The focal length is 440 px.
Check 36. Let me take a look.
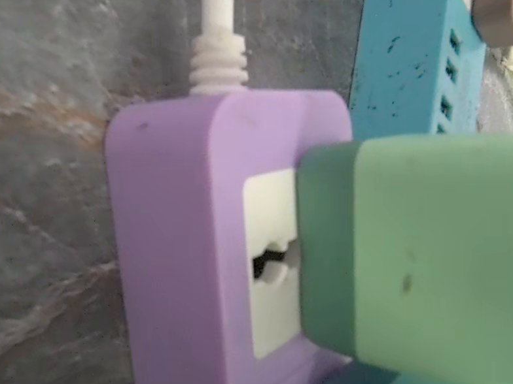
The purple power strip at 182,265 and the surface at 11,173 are 0.03 meters apart.
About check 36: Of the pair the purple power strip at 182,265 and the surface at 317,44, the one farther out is the surface at 317,44.
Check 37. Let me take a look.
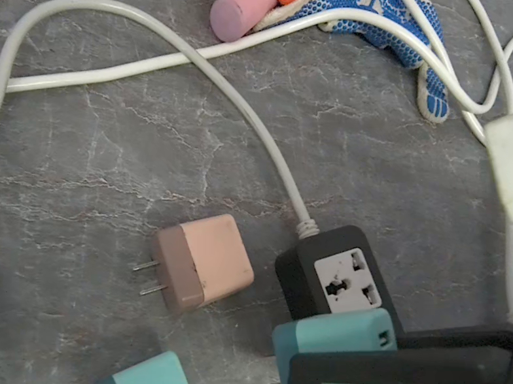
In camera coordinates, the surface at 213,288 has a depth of 0.23 meters.
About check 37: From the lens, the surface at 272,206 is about 0.29 meters away.
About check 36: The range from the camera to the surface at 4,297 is 0.08 meters.
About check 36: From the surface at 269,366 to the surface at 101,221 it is 0.05 meters.
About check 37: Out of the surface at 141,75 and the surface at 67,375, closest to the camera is the surface at 67,375.
